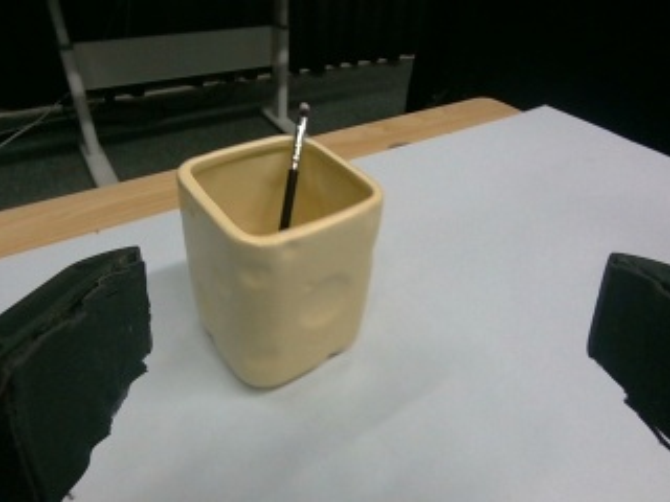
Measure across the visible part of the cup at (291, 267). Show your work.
True size: about 13.3 cm
Opposite edges: (269, 140), (309, 370)
Apparent size = sqrt((309 - 269)^2 + (370 - 140)^2) = 233 px
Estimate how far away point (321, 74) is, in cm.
239.5
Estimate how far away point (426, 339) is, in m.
0.30
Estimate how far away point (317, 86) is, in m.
2.26
